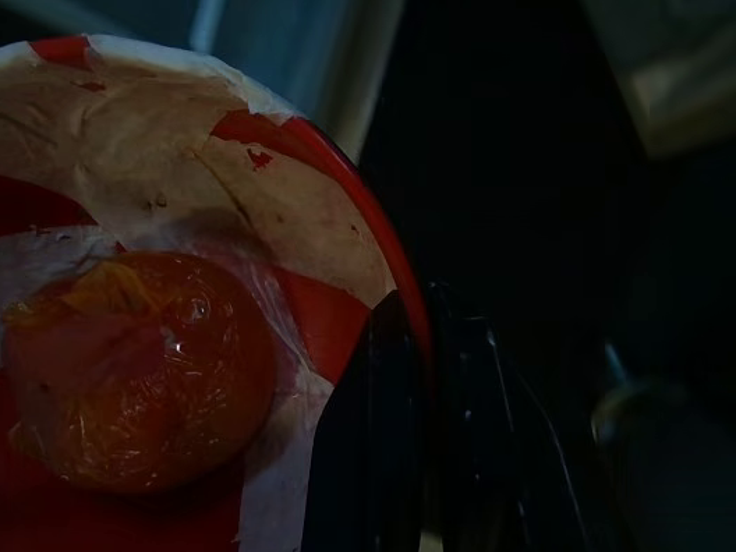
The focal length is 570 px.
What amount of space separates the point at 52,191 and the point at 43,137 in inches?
0.91

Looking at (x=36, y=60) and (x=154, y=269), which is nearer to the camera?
(x=36, y=60)

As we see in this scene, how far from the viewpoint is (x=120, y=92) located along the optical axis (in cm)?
10.2

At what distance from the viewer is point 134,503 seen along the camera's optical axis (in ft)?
0.467

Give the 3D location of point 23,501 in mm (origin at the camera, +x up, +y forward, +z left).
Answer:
(-53, 138, 82)

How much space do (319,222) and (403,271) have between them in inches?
1.73

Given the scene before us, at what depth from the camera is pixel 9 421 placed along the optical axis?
143mm

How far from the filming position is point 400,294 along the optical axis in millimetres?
89

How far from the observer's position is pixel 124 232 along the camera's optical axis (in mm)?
148

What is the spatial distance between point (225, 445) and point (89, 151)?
0.073 metres

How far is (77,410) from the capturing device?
0.122 metres

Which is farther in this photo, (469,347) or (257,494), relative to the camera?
(257,494)

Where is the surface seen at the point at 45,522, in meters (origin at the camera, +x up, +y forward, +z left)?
(-0.058, 0.137, 0.076)

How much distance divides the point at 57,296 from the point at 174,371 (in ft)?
0.119

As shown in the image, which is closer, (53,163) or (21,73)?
(21,73)

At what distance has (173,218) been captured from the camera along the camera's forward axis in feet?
0.472

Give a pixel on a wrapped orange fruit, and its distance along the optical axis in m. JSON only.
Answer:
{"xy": [138, 365], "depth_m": 0.122}

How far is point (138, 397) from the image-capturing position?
121 mm
